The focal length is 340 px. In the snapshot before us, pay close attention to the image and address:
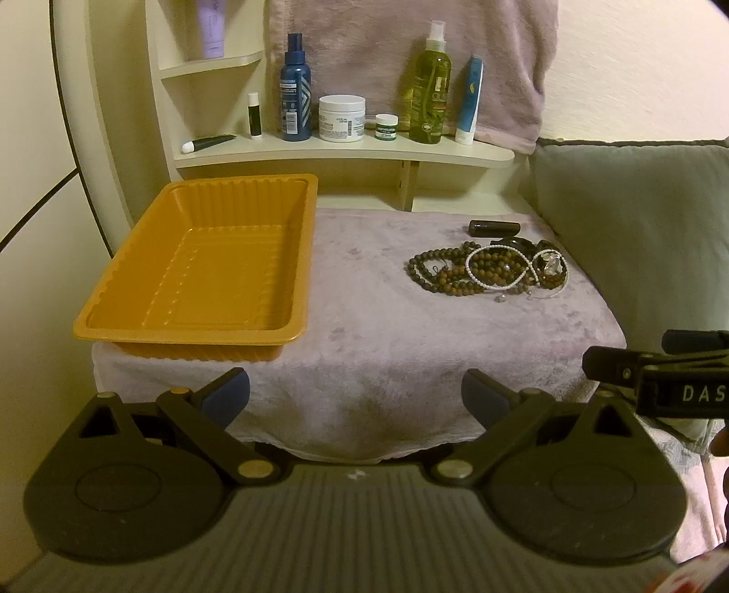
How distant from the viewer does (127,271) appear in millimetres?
305

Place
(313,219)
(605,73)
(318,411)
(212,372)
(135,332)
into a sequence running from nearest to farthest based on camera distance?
(135,332)
(212,372)
(318,411)
(313,219)
(605,73)

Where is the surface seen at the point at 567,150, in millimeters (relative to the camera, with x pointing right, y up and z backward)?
(337, 223, -428)

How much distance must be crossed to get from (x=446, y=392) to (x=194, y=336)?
23.8cm

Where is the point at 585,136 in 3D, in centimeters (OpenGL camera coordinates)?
(45.7, 30.8, -50.9)

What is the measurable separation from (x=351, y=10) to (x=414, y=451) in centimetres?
57.0

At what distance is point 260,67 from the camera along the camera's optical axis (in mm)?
406

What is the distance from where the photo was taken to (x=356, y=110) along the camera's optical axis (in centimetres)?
40.8

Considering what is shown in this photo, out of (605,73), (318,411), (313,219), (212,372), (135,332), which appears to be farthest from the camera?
(605,73)

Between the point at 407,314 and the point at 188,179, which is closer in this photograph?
the point at 407,314

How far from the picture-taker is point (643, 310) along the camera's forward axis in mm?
316

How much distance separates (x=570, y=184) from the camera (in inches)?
16.41

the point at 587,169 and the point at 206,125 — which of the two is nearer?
the point at 587,169

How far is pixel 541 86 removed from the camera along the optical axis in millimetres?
417

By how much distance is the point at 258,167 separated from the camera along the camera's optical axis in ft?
1.54

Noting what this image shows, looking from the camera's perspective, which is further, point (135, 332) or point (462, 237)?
point (462, 237)

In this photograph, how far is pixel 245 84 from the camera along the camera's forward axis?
0.42 m

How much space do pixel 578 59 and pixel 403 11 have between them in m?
0.35

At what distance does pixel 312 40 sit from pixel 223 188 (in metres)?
0.24

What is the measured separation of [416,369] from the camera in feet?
1.00

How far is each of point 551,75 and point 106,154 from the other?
30.33 inches

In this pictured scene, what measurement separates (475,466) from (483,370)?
0.912ft

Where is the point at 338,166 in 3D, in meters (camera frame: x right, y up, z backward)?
(-0.027, 0.199, -0.517)
